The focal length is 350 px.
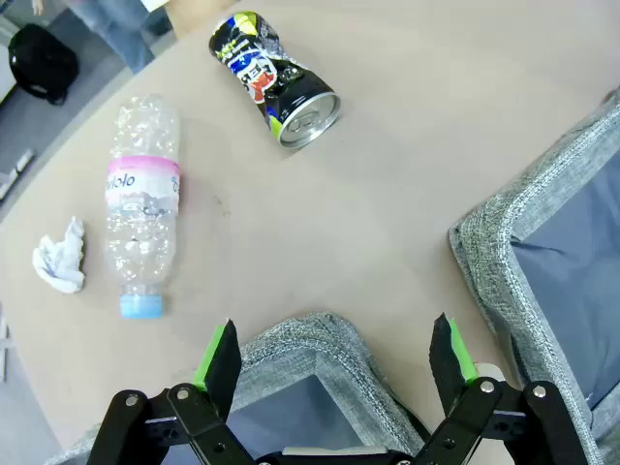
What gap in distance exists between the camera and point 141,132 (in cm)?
23.2

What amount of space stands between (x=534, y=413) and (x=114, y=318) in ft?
1.000

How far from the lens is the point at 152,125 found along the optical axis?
23.8 centimetres

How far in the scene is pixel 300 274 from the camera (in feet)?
0.805

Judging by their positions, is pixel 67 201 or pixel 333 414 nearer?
pixel 333 414

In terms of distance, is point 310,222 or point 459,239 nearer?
point 459,239

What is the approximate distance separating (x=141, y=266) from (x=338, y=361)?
16.1 centimetres

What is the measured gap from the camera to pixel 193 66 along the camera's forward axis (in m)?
0.281

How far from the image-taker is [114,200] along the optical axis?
220mm

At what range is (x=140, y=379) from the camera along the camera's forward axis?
0.845 feet

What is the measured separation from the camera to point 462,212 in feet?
0.758

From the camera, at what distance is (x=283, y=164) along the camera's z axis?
25.6cm

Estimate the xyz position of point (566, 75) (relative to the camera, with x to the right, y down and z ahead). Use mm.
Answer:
(220, -142, 226)

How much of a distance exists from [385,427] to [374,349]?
0.090 metres

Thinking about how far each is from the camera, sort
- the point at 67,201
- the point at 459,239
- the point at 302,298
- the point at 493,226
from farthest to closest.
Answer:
1. the point at 67,201
2. the point at 302,298
3. the point at 459,239
4. the point at 493,226

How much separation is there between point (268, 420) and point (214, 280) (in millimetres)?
112

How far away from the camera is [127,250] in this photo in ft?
0.735

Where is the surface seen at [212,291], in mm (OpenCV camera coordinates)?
(-77, 40, 254)

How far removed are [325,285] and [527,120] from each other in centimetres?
20.3

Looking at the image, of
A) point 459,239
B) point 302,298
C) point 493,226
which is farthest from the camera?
point 302,298

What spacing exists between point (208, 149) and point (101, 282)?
15.4 centimetres

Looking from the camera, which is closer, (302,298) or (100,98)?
(302,298)

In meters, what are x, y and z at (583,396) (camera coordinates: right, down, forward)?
(0.206, 0.122, 0.191)
